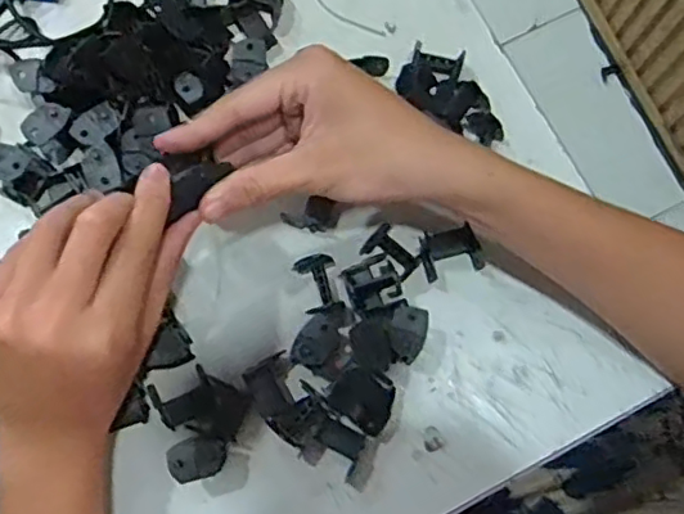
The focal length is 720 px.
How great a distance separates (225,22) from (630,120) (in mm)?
1116

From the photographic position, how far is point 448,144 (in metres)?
0.35

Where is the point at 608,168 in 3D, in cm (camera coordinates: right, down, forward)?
(51.8, -17.1, 140.0)

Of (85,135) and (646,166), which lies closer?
(85,135)

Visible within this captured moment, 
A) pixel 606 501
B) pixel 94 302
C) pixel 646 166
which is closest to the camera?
pixel 94 302

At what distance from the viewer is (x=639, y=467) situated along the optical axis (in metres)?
0.63

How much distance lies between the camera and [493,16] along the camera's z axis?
1442 millimetres

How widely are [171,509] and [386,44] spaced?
31.1 centimetres

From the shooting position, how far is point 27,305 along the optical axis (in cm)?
29.5

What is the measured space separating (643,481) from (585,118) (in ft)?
3.10

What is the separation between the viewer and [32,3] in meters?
0.47

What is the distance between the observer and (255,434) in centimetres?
40.6

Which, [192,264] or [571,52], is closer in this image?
[192,264]

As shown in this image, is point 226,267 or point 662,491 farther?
point 662,491

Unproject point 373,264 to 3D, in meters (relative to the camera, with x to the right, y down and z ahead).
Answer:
(0.019, 0.004, 0.430)

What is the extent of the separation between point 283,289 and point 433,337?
0.306ft

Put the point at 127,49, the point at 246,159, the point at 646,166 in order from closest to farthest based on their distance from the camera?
the point at 246,159, the point at 127,49, the point at 646,166

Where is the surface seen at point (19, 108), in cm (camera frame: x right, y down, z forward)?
(-20.3, -9.4, 45.4)

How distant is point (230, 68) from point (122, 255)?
0.569ft

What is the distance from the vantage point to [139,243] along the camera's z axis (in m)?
0.31

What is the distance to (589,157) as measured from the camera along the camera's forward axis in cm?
144.0

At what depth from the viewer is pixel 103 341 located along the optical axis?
0.957 ft

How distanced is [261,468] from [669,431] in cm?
41.6
